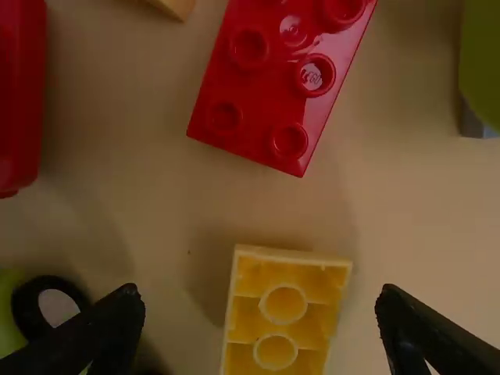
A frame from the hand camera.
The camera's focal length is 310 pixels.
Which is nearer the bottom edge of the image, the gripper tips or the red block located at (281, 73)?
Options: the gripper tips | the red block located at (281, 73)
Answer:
the gripper tips
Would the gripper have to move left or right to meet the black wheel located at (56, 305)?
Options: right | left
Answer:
left
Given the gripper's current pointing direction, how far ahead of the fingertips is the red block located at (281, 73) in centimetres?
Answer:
0.9 cm.
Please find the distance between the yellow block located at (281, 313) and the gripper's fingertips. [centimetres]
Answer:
0.9 cm.
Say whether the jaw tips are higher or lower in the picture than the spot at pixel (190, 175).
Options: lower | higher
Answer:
lower
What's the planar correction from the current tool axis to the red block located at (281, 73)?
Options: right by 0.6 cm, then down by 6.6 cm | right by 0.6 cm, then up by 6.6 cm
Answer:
right by 0.6 cm, then up by 6.6 cm
